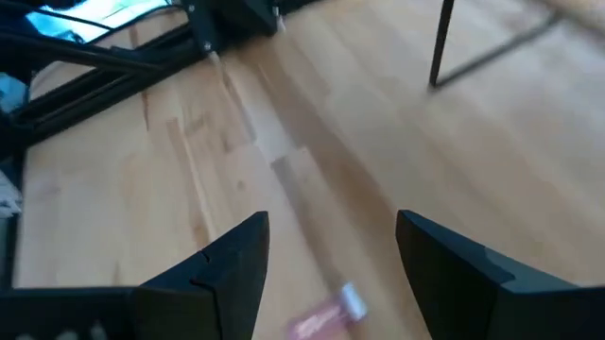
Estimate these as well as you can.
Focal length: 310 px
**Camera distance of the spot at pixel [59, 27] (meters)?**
0.565 m

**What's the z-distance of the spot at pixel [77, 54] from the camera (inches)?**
14.7 in

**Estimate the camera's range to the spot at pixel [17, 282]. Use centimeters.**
33.9 cm

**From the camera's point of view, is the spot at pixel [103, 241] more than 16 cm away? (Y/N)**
Y

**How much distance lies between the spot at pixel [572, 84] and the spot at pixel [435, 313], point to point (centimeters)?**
34.3 cm

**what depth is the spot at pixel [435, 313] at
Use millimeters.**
81 mm

